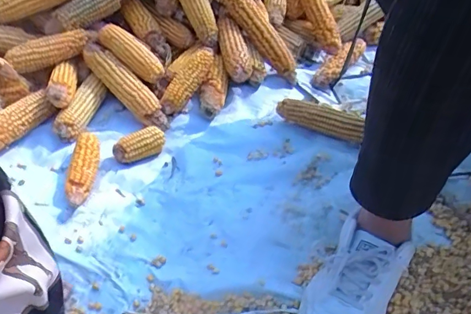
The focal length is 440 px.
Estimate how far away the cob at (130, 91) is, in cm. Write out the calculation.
Opposite edges: (86, 45), (167, 128)
Physical size ~ 21.0 cm
Size in pixels = sqrt((167 - 86)**2 + (128 - 45)**2) = 116 px
Depth = focal length * physical size / size in pixels = 440 * 21.0 / 116 = 79.7 cm
